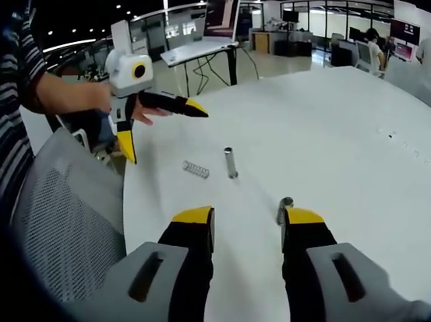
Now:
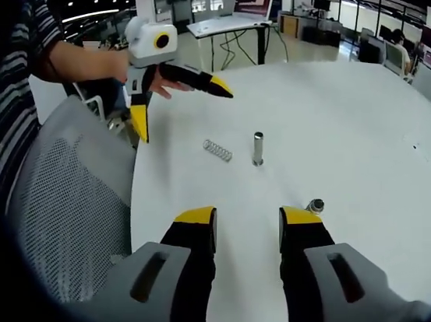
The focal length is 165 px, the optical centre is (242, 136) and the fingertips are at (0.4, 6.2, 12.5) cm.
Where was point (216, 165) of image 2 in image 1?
[196, 183]
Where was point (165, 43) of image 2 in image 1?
[142, 72]
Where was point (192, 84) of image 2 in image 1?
[170, 109]
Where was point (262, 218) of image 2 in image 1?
[243, 226]
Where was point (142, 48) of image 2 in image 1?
[122, 79]
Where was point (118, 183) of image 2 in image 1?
[109, 210]
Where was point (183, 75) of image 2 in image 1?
[161, 102]
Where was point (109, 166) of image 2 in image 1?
[100, 194]
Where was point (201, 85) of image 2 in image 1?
[178, 108]
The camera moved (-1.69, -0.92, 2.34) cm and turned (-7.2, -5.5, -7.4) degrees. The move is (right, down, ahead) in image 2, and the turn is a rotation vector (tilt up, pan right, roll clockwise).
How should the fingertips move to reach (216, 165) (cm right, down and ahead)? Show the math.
Same point in image 1: (196, 183)
Lens distortion: small
Without the rotation = (196, 183) rotated by (7.2, 5.5, 7.4) degrees = (210, 156)
Parallax in y = 156 - 165 = -9 px, too small to triangulate
Depth ≈ 24.3 cm
Right of the camera = (x - centre x) × depth / focal length = (216 - 242) × 24.3 / 165 = -3.8 cm
Down from the camera = (y - centre y) × depth / focal length = (165 - 136) × 24.3 / 165 = 4.3 cm
From the fingertips = (right, down, depth) - fingertips = (-3.8, 4.3, 24.3) - (0.4, 6.2, 12.5) = (-4.2, -1.9, 11.8) cm
Between the fingers? no
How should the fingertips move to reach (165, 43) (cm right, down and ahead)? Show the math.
Same point in image 1: (142, 72)
Lens distortion: too large to triangulate
Depth ≈ 18.6 cm
Right of the camera ≈ -10.8 cm
Down from the camera ≈ -13.1 cm
From the fingertips = (right, down, depth) - fingertips = (-10.8, -13.1, 18.6) - (0.4, 6.2, 12.5) = (-11.2, -19.3, 6.1) cm
Between the fingers? no
